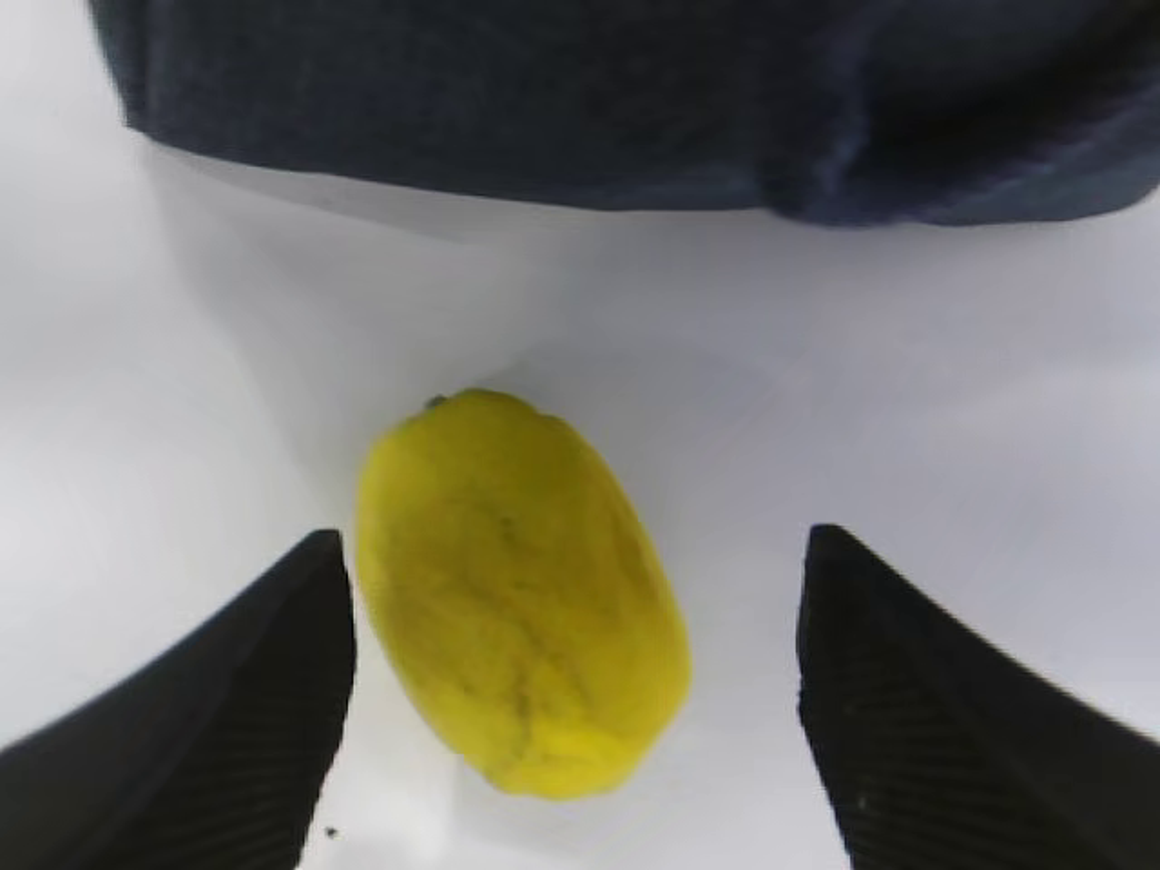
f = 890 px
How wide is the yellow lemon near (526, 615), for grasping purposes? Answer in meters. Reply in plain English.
The real width of the yellow lemon near (526, 615) is roughly 0.042 meters.
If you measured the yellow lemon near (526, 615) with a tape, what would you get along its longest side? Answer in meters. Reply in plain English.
End to end, the yellow lemon near (526, 615) spans about 0.064 meters.
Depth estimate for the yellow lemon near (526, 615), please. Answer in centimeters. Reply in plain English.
Relative to the camera, the yellow lemon near (526, 615) sits at a depth of 12.5 centimeters.
